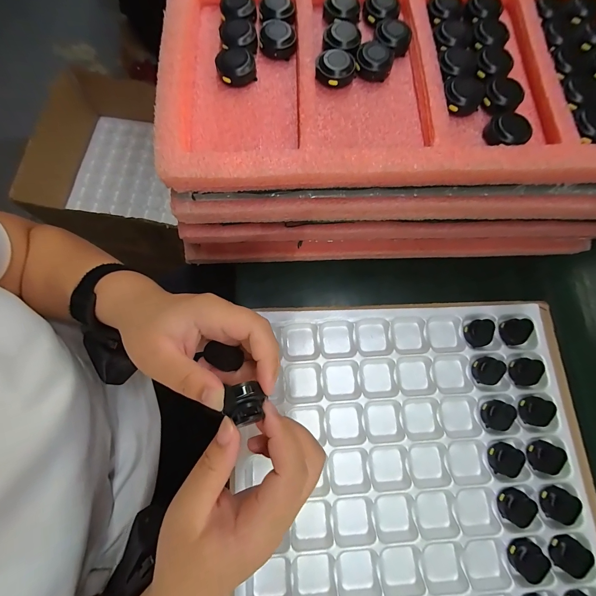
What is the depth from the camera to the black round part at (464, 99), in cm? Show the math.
Edges: (464, 76), (464, 116)
True size across the view ≈ 3.2 cm
Size in the image = 116 - 76 = 40 px
Focal length ≈ 290 px
Distance = focal length · true size / size in the image = 290 · 3.2 / 40 = 23.2 cm
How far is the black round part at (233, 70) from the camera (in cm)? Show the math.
Edges: (216, 67), (256, 67)
True size across the view ≈ 3.2 cm
Size in the image = 256 - 216 = 40 px
Distance = focal length · true size / size in the image = 290 · 3.2 / 40 = 23.2 cm
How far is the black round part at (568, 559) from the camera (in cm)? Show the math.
Edges: (550, 541), (590, 569)
True size across the view ≈ 4.7 cm
Size in the image = √((590 - 550)² + (569 - 541)²) = 49 px
Distance = focal length · true size / size in the image = 290 · 4.7 / 49 = 27.8 cm
